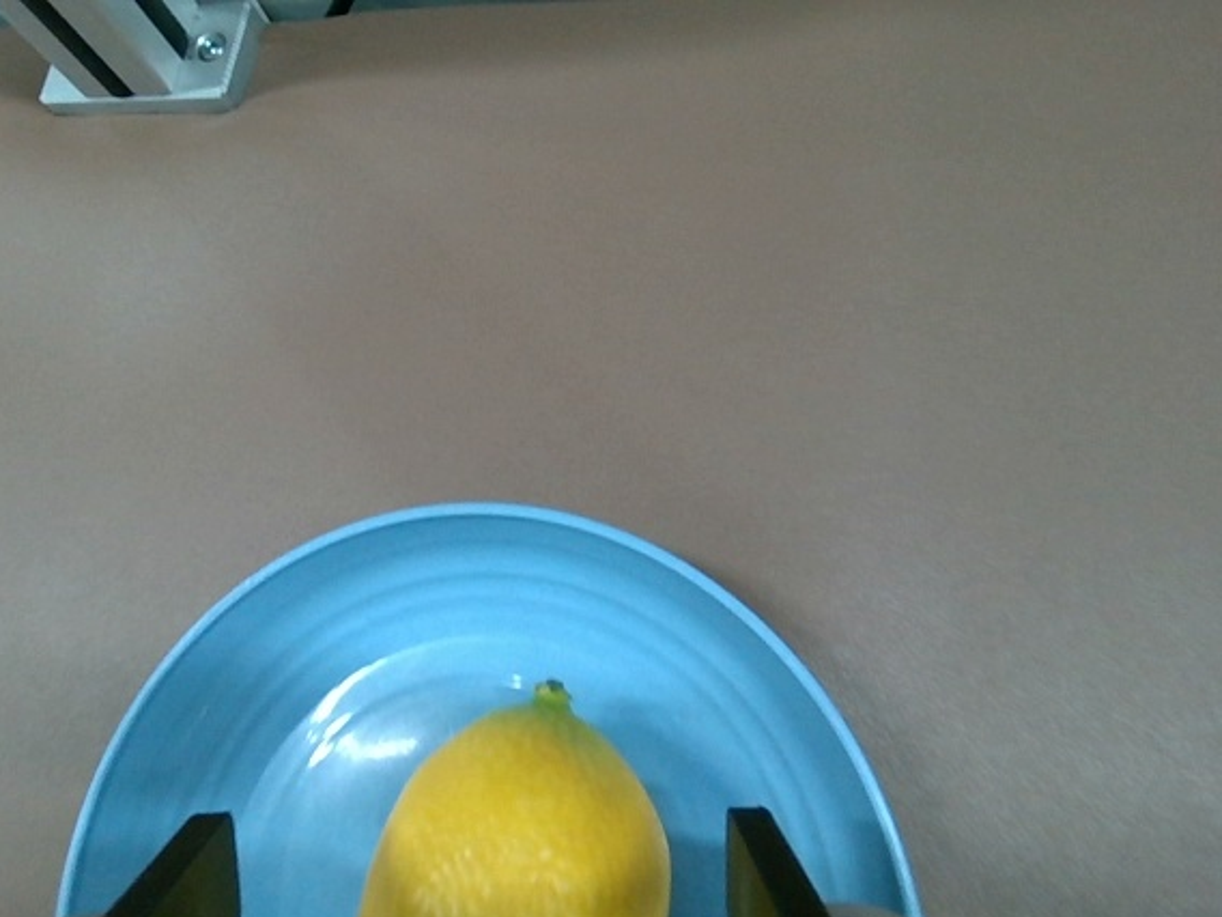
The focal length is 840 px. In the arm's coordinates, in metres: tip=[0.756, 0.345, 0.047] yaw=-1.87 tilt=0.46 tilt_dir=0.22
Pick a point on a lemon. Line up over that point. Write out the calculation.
Lemon: at (510, 870)
Where the gripper would land: (483, 823)
Gap right in the picture ~ 0.010 m
Gap up in the picture ~ -0.007 m
Picture right, in the arm's axes = (cos(yaw), sin(yaw)) = (cos(-1.87), sin(-1.87)) = (-0.295, -0.956)
Picture up, in the arm's axes = (-sin(yaw), cos(yaw)) = (0.956, -0.295)
Move = gap right * picture right + gap up * picture up = 0.010 * (-0.295, -0.956) + (-0.007) * (0.956, -0.295) = (-0.010, -0.007) m
Goal = tip + move = (0.756, 0.345) + (-0.010, -0.007) = (0.746, 0.338) m
Length of the move = sqrt((-0.010)**2 + (-0.007)**2) = 0.012 m
Lined up to begin with (within 0.02 m)? 0.012 < 0.02, so yes
